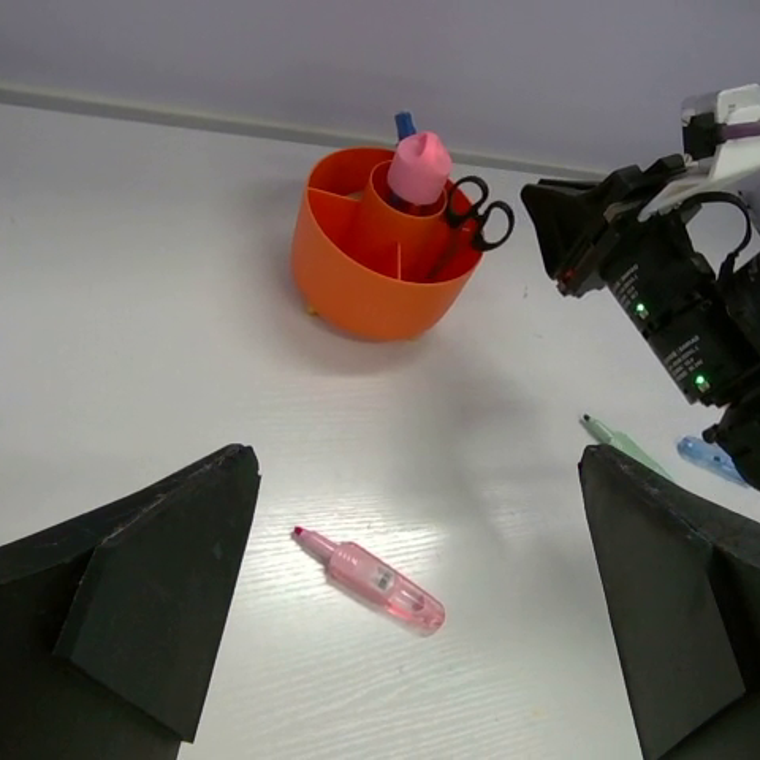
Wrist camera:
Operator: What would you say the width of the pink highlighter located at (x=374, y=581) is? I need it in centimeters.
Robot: It measures about 3.0cm.
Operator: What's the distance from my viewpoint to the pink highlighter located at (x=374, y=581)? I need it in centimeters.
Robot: About 41.3cm from the camera.
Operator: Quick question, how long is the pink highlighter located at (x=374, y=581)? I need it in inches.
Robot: Roughly 4.7in at its longest.
